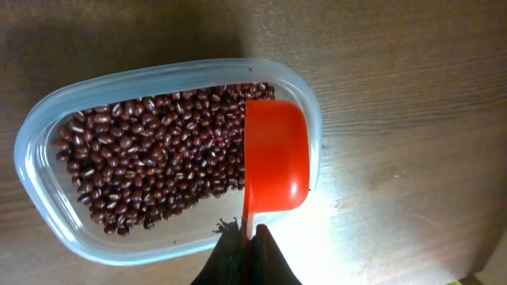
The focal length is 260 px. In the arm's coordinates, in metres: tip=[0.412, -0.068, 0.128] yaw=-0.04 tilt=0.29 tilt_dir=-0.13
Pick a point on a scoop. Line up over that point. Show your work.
Scoop: at (277, 150)
Spot straight below the gripper: (212, 133)
Gap right in the image ~ 0.018 m
Gap up in the image ~ 0.022 m (as if seen from straight overhead; perspective puts the point's pixel below the landing spot)
Image right, in the arm's axes = (cos(yaw), sin(yaw)) = (cos(-0.04), sin(-0.04)) = (0.999, -0.040)
Image up, in the arm's axes = (-sin(yaw), cos(yaw)) = (0.040, 0.999)
Move = gap right * image right + gap up * image up = 0.018 * (0.999, -0.040) + 0.022 * (0.040, 0.999) = (0.019, 0.021) m
Target = tip + move = (0.412, -0.068) + (0.019, 0.021) = (0.431, -0.047) m
Distance to move = sqrt(0.019**2 + 0.021**2) = 0.028 m
Lined up before the move (within 0.02 m)? 0.028 >= 0.02, so no
